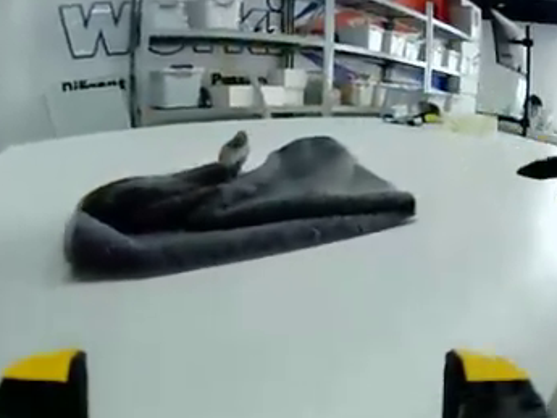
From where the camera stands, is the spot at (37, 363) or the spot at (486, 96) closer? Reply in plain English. The spot at (37, 363), I think.
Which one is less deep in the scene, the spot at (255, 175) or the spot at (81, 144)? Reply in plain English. The spot at (255, 175) is the nearer one.
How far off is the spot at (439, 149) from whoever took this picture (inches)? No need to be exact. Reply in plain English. The depth is 36 in.
